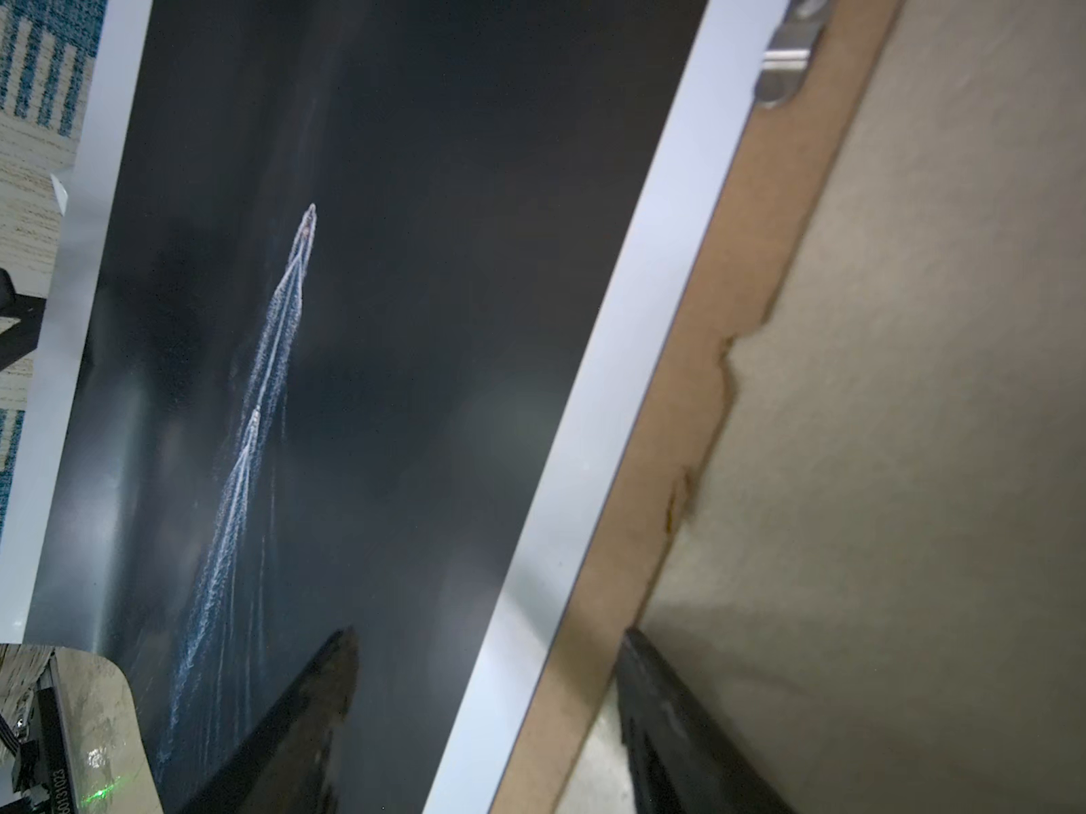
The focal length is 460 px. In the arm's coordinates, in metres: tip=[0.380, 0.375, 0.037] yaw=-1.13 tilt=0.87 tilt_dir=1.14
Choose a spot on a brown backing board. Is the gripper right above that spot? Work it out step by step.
Brown backing board: at (790, 142)
Where the gripper would land: (535, 636)
Offset right in the picture ≈ 0.061 m
Offset up in the picture ≈ 0.094 m
Picture right, in the arm's axes = (cos(yaw), sin(yaw)) = (cos(-1.13), sin(-1.13)) = (0.427, -0.904)
Picture up, in the arm's axes = (-sin(yaw), cos(yaw)) = (0.904, 0.427)
Move = offset right × picture right + offset up × picture up = 0.061 × (0.427, -0.904) + 0.094 × (0.904, 0.427) = (0.111, -0.015) m
New position = tip + move = (0.380, 0.375) + (0.111, -0.015) = (0.491, 0.360) m
Length of the move = √(0.111² + (-0.015)²) = 0.112 m
Lined up (within 0.02 m)? 0.112 ≥ 0.02, so no
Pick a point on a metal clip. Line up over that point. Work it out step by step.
Metal clip: at (786, 63)
Where the gripper would land: (535, 636)
Offset right in the picture ≈ 0.061 m
Offset up in the picture ≈ 0.109 m
Picture right, in the arm's axes = (cos(yaw), sin(yaw)) = (cos(-1.13), sin(-1.13)) = (0.427, -0.904)
Picture up, in the arm's axes = (-sin(yaw), cos(yaw)) = (0.904, 0.427)
Move = offset right × picture right + offset up × picture up = 0.061 × (0.427, -0.904) + 0.109 × (0.904, 0.427) = (0.125, -0.009) m
New position = tip + move = (0.380, 0.375) + (0.125, -0.009) = (0.505, 0.366) m
Length of the move = √(0.125² + (-0.009)²) = 0.125 m
Already lined up (within 0.02 m)? 0.125 ≥ 0.02, so no
